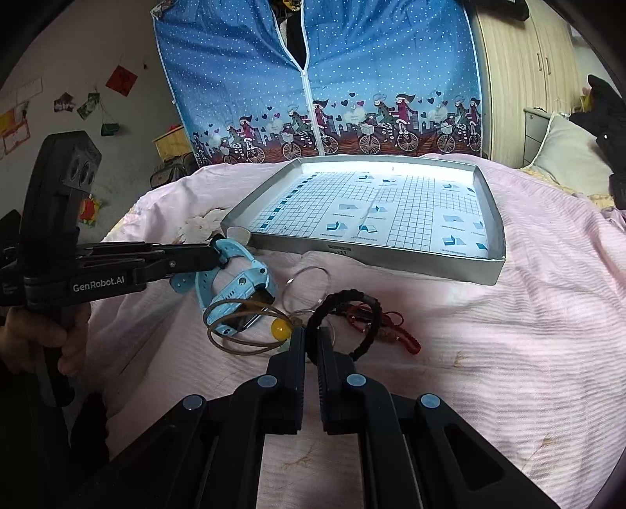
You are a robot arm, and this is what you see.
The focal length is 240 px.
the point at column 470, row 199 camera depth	28 centimetres
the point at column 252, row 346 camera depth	17 centimetres
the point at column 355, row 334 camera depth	18 centimetres
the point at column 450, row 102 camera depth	68 centimetres
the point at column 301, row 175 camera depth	46 centimetres
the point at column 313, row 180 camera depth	42 centimetres
